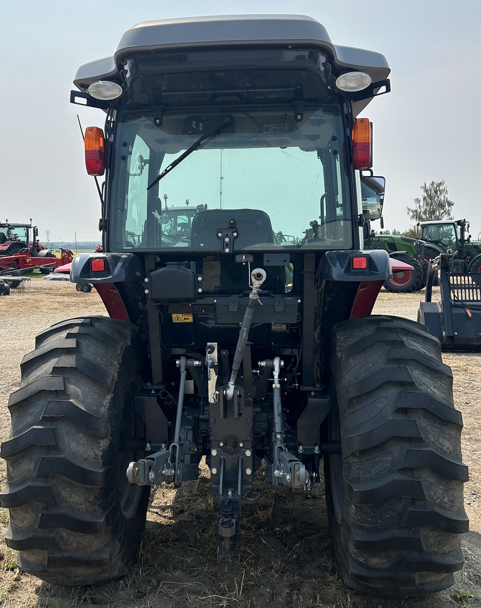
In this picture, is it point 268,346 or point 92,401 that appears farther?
point 268,346

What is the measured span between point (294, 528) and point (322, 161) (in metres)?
2.23

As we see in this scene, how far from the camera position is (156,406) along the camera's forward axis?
2.86m

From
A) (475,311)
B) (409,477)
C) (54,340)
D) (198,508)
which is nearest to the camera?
(409,477)

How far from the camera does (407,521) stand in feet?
6.89

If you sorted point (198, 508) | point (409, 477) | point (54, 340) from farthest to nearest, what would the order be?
1. point (198, 508)
2. point (54, 340)
3. point (409, 477)

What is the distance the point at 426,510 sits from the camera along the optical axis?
2094 millimetres

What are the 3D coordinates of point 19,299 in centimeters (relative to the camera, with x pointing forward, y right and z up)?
(1705, -743, 17)

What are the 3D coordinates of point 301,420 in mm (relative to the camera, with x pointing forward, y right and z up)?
(2789, 337, -642)

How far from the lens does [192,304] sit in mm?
2844

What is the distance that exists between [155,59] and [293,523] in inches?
111

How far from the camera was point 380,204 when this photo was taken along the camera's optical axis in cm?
341

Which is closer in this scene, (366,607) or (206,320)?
(366,607)

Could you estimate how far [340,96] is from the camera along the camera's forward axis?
2.78 metres

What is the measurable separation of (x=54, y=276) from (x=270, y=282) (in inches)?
884

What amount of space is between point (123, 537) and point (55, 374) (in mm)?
894

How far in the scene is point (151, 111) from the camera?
112 inches

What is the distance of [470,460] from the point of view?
4406 mm

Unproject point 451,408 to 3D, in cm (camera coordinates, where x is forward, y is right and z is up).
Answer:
(224, 93, -46)

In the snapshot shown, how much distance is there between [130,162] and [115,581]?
7.45 feet

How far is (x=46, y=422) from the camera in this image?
2.27 meters

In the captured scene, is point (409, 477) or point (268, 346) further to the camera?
point (268, 346)

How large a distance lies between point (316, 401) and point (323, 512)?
1.09 meters
